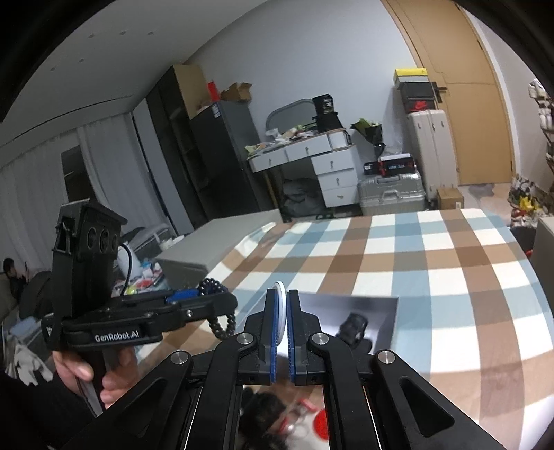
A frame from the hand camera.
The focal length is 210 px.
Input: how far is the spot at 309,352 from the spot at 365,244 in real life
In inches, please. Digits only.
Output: 16.1
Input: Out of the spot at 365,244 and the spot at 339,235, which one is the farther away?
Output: spot at 339,235
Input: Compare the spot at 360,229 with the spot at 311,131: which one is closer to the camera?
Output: spot at 360,229
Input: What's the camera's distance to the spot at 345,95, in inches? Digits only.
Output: 64.0
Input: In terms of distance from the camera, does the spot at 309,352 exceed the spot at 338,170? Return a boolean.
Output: false
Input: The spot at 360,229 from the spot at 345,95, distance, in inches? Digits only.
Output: 70.5
